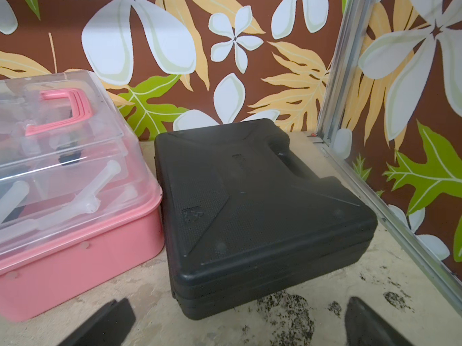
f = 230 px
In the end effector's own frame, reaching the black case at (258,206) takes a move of 2.6 cm right, 2.5 cm down and 11.9 cm forward.
